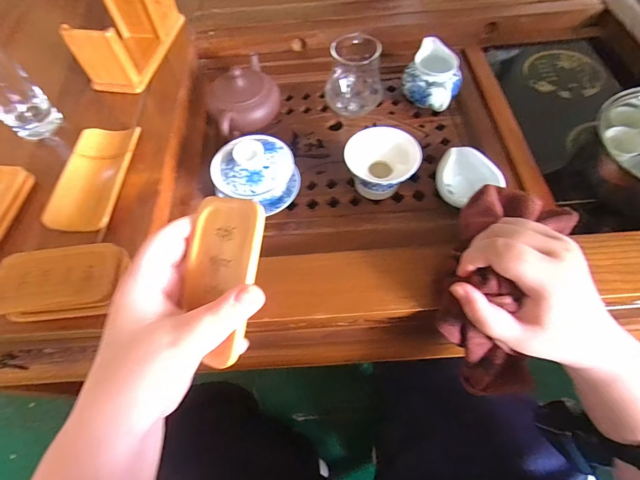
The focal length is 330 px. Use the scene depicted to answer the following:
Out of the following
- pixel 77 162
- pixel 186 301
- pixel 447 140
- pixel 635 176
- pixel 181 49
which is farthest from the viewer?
pixel 181 49

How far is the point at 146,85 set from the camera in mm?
493

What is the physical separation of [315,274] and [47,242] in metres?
0.309

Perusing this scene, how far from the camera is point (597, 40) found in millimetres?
543

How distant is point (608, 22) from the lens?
0.518 m

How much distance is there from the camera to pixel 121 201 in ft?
1.282

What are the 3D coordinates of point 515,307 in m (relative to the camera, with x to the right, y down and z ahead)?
(0.152, 0.053, 0.261)

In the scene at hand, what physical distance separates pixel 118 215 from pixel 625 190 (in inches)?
22.04

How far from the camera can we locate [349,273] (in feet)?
1.071

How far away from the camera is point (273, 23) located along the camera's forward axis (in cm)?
56.9

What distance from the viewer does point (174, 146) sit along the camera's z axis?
17.66 inches

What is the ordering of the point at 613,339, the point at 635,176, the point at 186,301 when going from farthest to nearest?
1. the point at 635,176
2. the point at 613,339
3. the point at 186,301

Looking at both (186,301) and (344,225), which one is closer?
(186,301)

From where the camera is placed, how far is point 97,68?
462mm

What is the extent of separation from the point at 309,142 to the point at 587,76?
1.394 ft

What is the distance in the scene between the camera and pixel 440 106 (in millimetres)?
464

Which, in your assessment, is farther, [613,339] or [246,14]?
[246,14]

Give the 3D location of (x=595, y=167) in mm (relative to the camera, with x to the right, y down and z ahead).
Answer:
(314, -82, 382)

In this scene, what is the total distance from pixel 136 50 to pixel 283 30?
0.243 meters

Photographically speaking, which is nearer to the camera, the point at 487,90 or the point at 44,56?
the point at 487,90

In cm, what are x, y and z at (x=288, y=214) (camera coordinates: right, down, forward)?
(-3.9, -3.2, 42.0)

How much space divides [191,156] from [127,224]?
13.5cm

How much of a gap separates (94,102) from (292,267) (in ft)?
1.326
